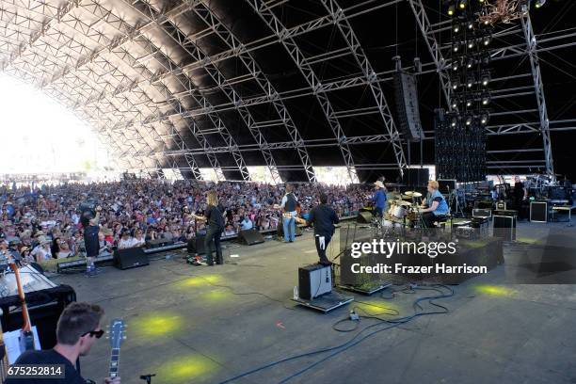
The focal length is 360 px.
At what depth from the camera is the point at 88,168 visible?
65.1 metres

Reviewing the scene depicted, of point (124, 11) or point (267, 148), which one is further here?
point (267, 148)

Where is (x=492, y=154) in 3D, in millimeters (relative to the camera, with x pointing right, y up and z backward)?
(11648, 2115, -20578)

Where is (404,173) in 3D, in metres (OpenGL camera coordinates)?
(7.18, 1.13, -22.33)

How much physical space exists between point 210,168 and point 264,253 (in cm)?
2796

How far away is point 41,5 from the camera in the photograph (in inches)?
1019

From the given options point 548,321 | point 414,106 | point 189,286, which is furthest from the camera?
point 414,106

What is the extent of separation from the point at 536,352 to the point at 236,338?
3.62m

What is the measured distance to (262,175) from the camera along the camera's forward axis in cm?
3322

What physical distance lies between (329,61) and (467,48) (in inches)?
363

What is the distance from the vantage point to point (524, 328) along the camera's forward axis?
16.0 feet

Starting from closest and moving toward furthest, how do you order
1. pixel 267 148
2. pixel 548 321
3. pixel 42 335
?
1. pixel 42 335
2. pixel 548 321
3. pixel 267 148

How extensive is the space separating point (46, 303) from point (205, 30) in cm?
2207

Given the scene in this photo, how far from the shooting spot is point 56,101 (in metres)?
44.6

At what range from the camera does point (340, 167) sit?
2659 cm

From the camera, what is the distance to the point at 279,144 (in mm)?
28062

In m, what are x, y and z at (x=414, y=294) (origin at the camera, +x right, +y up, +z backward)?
(2.25, -1.82, -6.43)

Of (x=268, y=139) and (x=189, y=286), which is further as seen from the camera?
(x=268, y=139)

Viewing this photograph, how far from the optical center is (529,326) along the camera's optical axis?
193 inches

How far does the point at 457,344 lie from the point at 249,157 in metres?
28.4

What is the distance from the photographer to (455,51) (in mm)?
14914

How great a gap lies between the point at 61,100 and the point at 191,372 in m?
50.0
